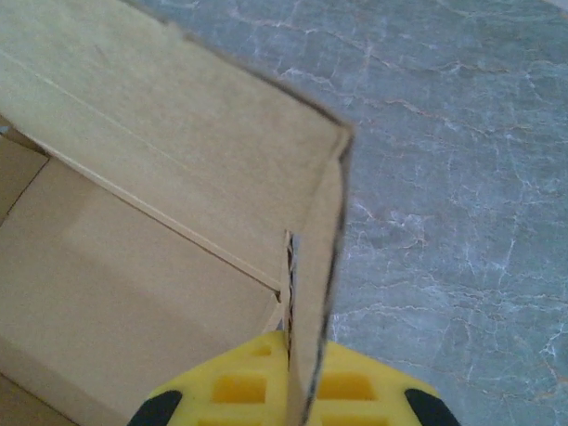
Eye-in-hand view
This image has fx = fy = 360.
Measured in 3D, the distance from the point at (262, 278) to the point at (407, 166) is 13 centimeters.
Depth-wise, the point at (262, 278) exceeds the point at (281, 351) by 15 centimeters.
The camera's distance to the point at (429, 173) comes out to 26 centimeters.
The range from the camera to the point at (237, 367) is 7 centimeters.
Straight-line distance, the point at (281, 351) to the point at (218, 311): 17 centimeters.
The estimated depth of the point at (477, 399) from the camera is 23 centimeters.
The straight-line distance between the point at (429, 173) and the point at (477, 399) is 15 centimeters.
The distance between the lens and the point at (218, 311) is 24 centimeters.
